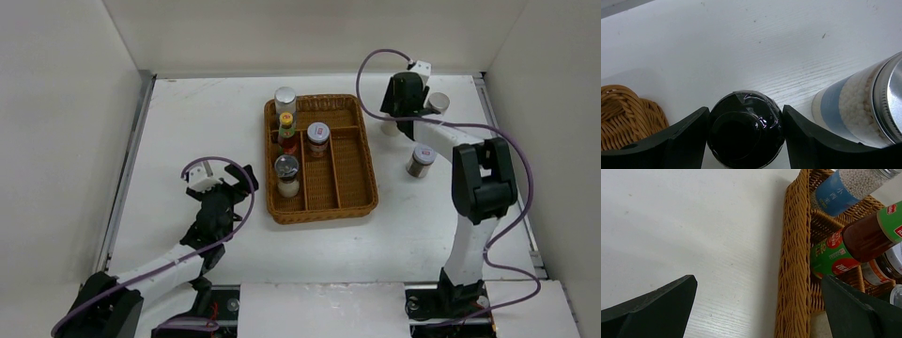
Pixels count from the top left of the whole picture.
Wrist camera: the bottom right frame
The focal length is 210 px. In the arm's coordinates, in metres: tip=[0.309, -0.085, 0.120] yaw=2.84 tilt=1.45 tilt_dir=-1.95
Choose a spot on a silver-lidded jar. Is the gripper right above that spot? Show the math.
Silver-lidded jar: pixel (856, 176)
Spot straight below the gripper: (707, 317)
Gap right in the image ≈ 0.141 m
Gap up in the image ≈ 0.180 m
Image right, in the arm's axes = (cos(yaw), sin(yaw)) = (cos(2.84), sin(2.84)) = (-0.955, 0.297)
Image up, in the arm's axes = (-sin(yaw), cos(yaw)) = (-0.297, -0.955)
Move = gap right * image right + gap up * image up = 0.141 * (-0.955, 0.297) + 0.180 * (-0.297, -0.955) = (-0.188, -0.130) m
Goal = tip + move = (0.309, -0.085) + (-0.188, -0.130) = (0.121, -0.215) m
Distance to move = sqrt((-0.188)^2 + (-0.130)^2) = 0.229 m
Lined up (within 0.02 m)? 0.229 >= 0.02, so no
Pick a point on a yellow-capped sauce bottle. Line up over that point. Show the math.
Yellow-capped sauce bottle: pixel (878, 231)
Spot straight below the gripper: (707, 317)
Gap right in the image ≈ 0.132 m
Gap up in the image ≈ 0.078 m
Image right, in the arm's axes = (cos(yaw), sin(yaw)) = (cos(2.84), sin(2.84)) = (-0.955, 0.297)
Image up, in the arm's axes = (-sin(yaw), cos(yaw)) = (-0.297, -0.955)
Move = gap right * image right + gap up * image up = 0.132 * (-0.955, 0.297) + 0.078 * (-0.297, -0.955) = (-0.149, -0.035) m
Goal = tip + move = (0.309, -0.085) + (-0.149, -0.035) = (0.160, -0.120) m
Distance to move = sqrt((-0.149)^2 + (-0.035)^2) = 0.153 m
Lined up already (within 0.02 m)? 0.153 >= 0.02, so no
